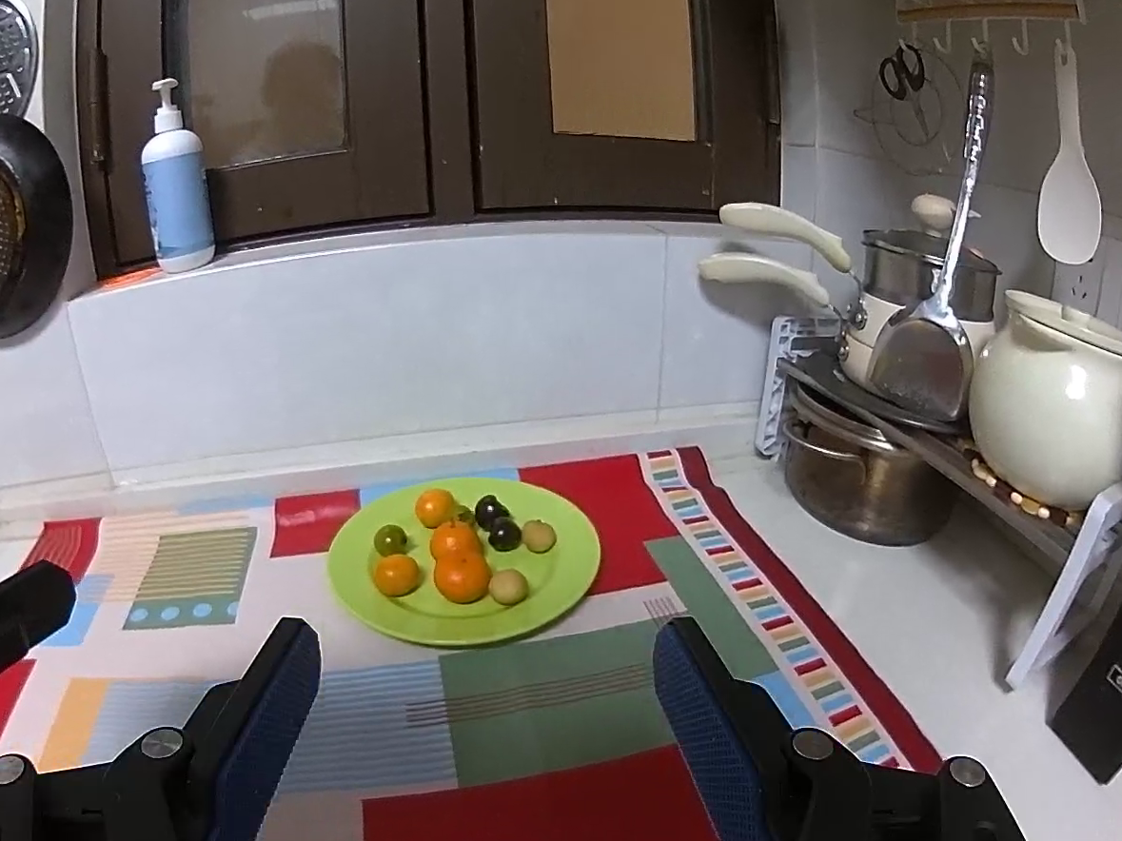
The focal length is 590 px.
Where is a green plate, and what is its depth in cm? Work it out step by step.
Pixel: (560, 577)
Opposite edges: (329, 575), (600, 548)
Size in pixels = √((600 − 329)² + (575 − 548)²) = 272 px
Real size ≈ 21.2 cm
Distance from the camera = focal length × real size / size in pixels = 590 × 21.2 / 272 = 46.0 cm
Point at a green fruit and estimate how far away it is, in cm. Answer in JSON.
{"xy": [390, 539], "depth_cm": 46.6}
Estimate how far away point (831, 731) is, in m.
0.293
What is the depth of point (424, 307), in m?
0.505
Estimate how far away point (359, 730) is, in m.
0.328
